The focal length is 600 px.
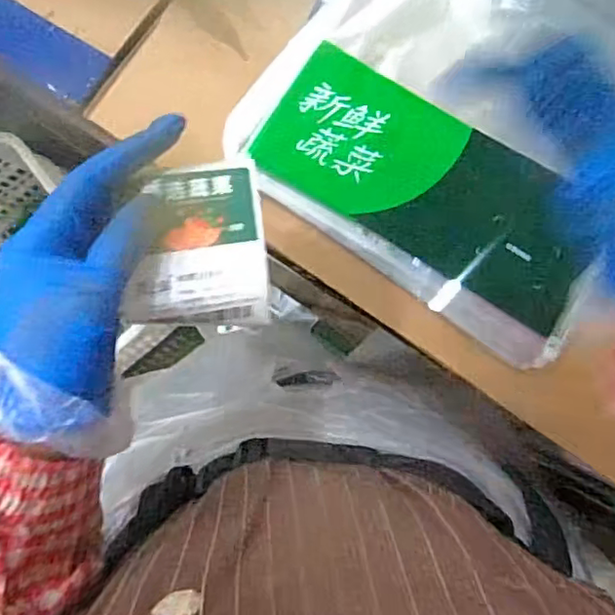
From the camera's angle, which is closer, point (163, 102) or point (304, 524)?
point (304, 524)

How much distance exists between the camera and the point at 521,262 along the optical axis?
39.4 centimetres

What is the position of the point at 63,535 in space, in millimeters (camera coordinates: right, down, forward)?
(-98, 87, 261)

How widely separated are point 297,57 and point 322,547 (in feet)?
1.001

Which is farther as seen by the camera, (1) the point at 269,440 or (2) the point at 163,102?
(2) the point at 163,102

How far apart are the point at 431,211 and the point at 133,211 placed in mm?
219

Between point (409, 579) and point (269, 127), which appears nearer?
point (409, 579)

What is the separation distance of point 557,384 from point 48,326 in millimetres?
308

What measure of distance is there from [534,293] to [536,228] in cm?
4.2

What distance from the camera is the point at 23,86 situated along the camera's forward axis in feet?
1.393

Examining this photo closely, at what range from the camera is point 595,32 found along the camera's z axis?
387 mm

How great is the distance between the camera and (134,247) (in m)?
0.247

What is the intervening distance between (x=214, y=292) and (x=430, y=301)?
0.597ft

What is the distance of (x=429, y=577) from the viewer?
0.744 feet

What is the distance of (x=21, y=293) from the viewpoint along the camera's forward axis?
0.234 metres

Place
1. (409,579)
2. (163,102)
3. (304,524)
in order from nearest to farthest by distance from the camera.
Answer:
(409,579)
(304,524)
(163,102)

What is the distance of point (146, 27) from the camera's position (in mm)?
409

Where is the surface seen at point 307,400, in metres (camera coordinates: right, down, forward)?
(0.000, 0.056, 0.417)

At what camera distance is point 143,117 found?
41.2 cm

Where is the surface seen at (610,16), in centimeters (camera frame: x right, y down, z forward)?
(20.6, -20.0, 38.1)

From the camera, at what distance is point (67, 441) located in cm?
23.3

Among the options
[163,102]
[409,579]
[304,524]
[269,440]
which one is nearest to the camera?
[409,579]

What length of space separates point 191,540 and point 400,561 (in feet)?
0.273
